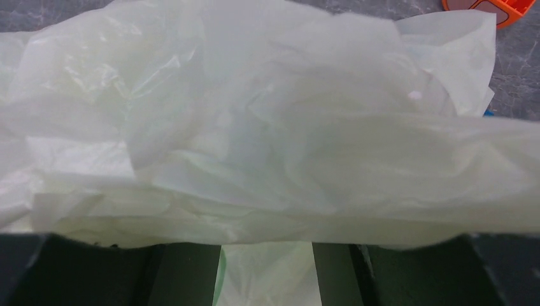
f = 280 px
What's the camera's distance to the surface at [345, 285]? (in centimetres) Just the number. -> 7.6
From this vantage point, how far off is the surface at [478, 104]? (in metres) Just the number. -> 0.212
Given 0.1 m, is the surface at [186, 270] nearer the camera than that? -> yes
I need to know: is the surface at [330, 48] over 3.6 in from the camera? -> yes
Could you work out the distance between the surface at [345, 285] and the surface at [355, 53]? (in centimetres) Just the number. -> 18.5
